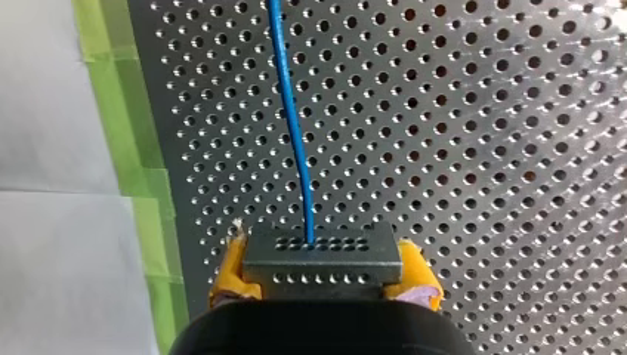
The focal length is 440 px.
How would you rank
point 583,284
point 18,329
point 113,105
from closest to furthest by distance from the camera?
point 583,284 → point 113,105 → point 18,329

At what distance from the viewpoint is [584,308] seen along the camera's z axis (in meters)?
0.348

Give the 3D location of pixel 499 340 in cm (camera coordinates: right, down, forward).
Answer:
(15.4, 12.7, 37.5)

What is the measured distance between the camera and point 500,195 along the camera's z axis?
334 millimetres

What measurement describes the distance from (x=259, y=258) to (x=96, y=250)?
38.9 centimetres

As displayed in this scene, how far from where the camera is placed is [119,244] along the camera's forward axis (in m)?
0.433

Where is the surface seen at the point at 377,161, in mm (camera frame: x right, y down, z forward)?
(49, -22, 346)

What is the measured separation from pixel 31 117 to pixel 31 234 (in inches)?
4.98

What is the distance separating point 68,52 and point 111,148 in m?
0.086

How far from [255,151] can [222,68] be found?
2.76 inches

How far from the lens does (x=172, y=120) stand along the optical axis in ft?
1.227

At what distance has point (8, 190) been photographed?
44.9 cm

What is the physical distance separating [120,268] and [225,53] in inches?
9.54

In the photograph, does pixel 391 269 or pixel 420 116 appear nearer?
pixel 391 269

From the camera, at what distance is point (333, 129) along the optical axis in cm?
34.5

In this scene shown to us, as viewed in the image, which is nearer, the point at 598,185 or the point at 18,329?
the point at 598,185

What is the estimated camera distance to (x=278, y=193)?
1.227 feet

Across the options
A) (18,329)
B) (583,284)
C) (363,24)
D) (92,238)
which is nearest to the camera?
(363,24)

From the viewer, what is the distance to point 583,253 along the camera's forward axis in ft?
1.104

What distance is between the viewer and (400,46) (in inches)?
12.40

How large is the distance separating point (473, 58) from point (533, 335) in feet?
0.746

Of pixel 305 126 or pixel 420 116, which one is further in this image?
pixel 305 126

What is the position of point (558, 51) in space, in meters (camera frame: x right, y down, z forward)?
(0.160, -0.091, 0.294)
